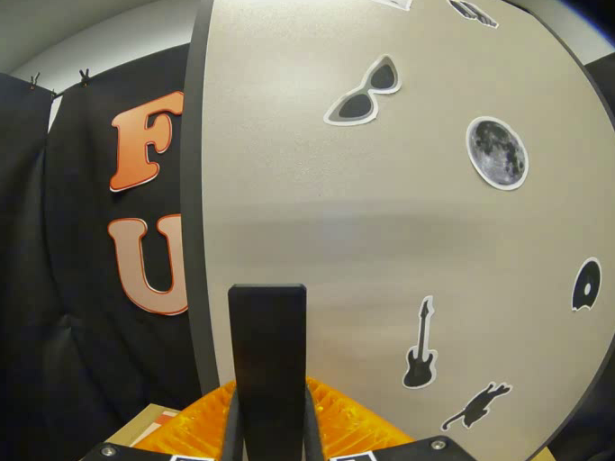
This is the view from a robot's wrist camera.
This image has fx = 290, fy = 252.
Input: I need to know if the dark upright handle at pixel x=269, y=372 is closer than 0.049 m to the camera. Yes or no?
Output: no
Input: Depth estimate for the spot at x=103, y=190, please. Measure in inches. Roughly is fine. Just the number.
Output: 27
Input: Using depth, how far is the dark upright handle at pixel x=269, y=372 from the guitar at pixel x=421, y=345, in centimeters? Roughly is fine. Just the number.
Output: 8
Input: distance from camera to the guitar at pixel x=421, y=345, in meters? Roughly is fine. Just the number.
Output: 0.14
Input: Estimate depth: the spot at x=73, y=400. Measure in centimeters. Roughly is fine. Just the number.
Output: 53
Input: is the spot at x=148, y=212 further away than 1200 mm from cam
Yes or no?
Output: no
